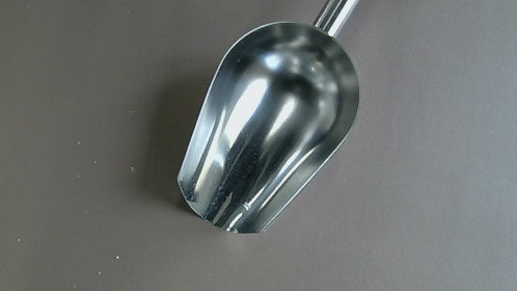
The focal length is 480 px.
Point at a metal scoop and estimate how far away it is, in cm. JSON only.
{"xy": [281, 102], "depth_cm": 33.9}
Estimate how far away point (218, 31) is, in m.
0.366
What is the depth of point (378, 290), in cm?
34.3
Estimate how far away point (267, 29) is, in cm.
31.9
